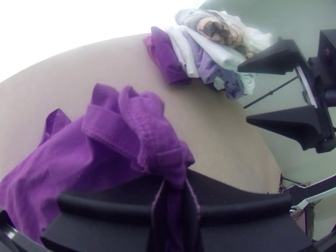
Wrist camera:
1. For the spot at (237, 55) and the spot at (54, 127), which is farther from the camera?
the spot at (237, 55)
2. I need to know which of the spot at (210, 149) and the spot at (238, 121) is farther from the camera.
the spot at (238, 121)
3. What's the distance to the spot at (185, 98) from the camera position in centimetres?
39.5 cm
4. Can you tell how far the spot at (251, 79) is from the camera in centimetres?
39.7 cm
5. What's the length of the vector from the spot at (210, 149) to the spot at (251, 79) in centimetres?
23.2 cm
